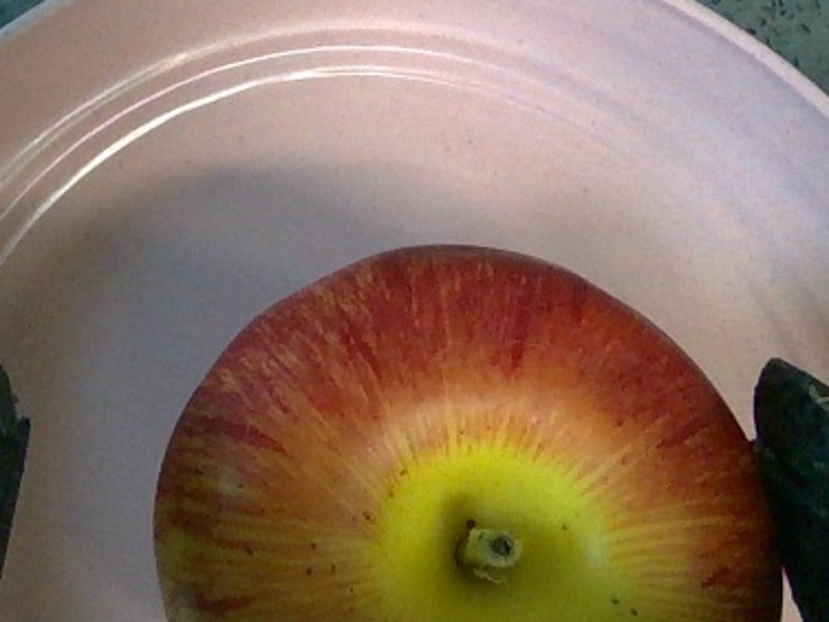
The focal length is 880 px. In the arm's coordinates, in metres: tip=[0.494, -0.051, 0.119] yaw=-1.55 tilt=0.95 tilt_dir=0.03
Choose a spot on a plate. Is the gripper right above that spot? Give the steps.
Plate: pixel (252, 109)
Where the gripper would land: (364, 374)
Error right in the picture ≈ -0.017 m
Error up in the picture ≈ 0.062 m
Picture right, in the arm's axes = (cos(yaw), sin(yaw)) = (cos(-1.55), sin(-1.55)) = (0.021, -1.000)
Picture up, in the arm's axes = (-sin(yaw), cos(yaw)) = (1.000, 0.021)
Move = error right × picture right + error up × picture up = -0.017 × (0.021, -1.000) + 0.062 × (1.000, 0.021) = (0.062, 0.018) m
New position = tip + move = (0.494, -0.051) + (0.062, 0.018) = (0.556, -0.033) m
Length of the move = √(0.062² + 0.018²) = 0.065 m
Lined up (within 0.02 m)? 0.065 ≥ 0.02, so no
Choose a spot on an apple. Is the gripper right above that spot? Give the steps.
Apple: pixel (453, 484)
Where the gripper would land: (364, 374)
Error right in the picture ≈ 0.007 m
Error up in the picture ≈ -0.013 m
Picture right, in the arm's axes = (cos(yaw), sin(yaw)) = (cos(-1.55), sin(-1.55)) = (0.021, -1.000)
Picture up, in the arm's axes = (-sin(yaw), cos(yaw)) = (1.000, 0.021)
Move = error right × picture right + error up × picture up = 0.007 × (0.021, -1.000) + (-0.013) × (1.000, 0.021) = (-0.013, -0.007) m
New position = tip + move = (0.494, -0.051) + (-0.013, -0.007) = (0.481, -0.058) m
Length of the move = √((-0.013)² + (-0.007)²) = 0.015 m
Lined up (within 0.02 m)? 0.015 < 0.02, so yes
